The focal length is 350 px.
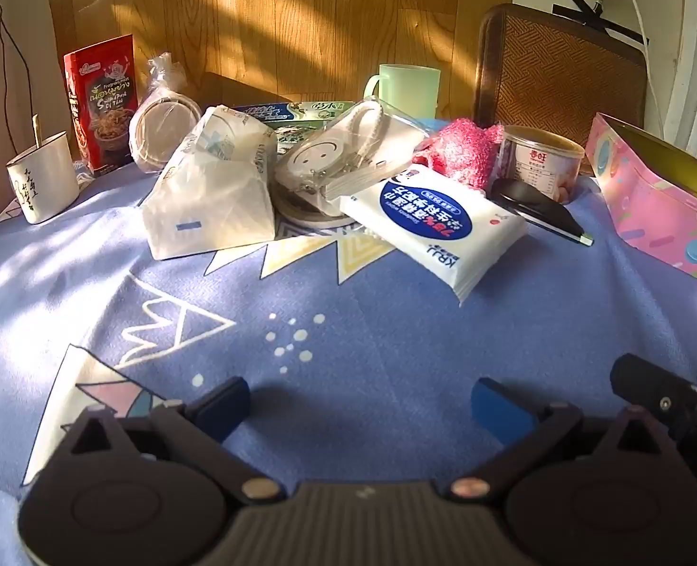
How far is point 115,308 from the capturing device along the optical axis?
18.3cm

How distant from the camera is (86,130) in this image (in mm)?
344

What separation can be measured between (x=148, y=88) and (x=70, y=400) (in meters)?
0.40

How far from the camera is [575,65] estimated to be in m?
0.41

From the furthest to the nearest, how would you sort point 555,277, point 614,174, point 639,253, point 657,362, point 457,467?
point 614,174
point 639,253
point 555,277
point 657,362
point 457,467

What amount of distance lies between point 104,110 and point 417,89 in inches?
16.33

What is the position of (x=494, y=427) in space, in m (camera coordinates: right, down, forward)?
(0.053, 0.053, 0.114)

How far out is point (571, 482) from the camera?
0.165ft

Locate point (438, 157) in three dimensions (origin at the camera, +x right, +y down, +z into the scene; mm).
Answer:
(70, -100, 262)

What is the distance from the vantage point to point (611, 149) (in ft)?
0.99

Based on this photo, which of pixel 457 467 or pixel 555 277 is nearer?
pixel 457 467

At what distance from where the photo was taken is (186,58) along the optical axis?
438 millimetres

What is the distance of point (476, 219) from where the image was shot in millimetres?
196

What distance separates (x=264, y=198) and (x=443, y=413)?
0.533 ft

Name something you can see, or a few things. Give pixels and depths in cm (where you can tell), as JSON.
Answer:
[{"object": "blue tablecloth", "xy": [357, 354], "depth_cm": 16.5}, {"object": "stick", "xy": [37, 130]}, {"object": "small snack tub", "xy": [540, 162], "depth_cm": 27.0}, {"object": "red snack box", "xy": [103, 102], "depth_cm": 34.0}, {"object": "blue oval label", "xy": [433, 221], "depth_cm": 19.5}, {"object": "green mug", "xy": [407, 91], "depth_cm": 39.9}]

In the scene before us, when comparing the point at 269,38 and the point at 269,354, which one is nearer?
the point at 269,354

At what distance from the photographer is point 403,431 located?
13.5cm

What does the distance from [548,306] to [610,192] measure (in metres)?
0.22
